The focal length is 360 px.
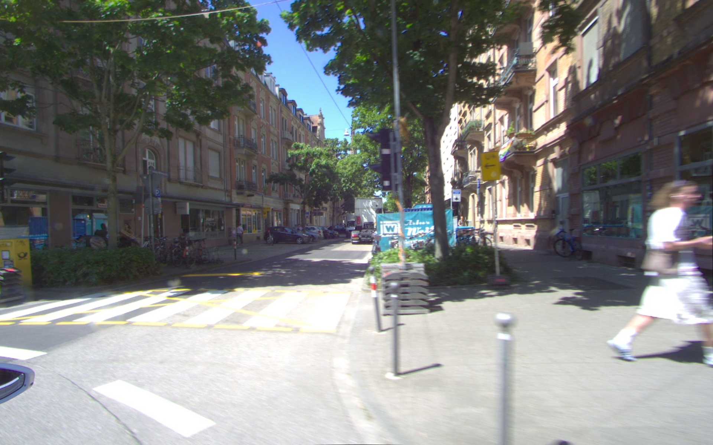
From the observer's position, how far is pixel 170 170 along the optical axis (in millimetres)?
22414

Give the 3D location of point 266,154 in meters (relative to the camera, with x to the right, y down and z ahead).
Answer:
(-9.68, -7.76, 39.09)

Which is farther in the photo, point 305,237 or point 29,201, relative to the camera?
point 305,237

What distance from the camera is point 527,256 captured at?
14071 mm

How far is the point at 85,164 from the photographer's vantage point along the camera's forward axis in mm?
16188

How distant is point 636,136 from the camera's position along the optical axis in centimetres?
877

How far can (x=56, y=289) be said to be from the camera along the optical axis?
960cm

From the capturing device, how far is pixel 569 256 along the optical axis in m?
11.9

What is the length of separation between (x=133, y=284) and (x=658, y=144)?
13574 millimetres

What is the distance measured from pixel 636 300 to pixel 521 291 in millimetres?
3841

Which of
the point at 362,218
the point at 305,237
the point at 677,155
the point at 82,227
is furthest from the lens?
the point at 362,218

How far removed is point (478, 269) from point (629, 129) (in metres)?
5.21

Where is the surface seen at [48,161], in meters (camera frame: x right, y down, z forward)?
(-12.31, -2.60, 14.55)

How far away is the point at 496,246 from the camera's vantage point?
63.3ft

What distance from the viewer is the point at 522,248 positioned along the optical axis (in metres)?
17.1

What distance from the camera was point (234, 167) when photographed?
31.2 meters

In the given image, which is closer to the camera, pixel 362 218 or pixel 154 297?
pixel 154 297

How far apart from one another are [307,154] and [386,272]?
26.1 m

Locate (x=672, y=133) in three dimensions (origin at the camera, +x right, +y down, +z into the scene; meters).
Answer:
(6.56, -1.92, 7.57)

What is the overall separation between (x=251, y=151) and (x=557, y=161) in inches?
1003

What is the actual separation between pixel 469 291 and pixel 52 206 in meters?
16.4

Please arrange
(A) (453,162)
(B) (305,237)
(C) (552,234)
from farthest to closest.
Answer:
1. (A) (453,162)
2. (B) (305,237)
3. (C) (552,234)
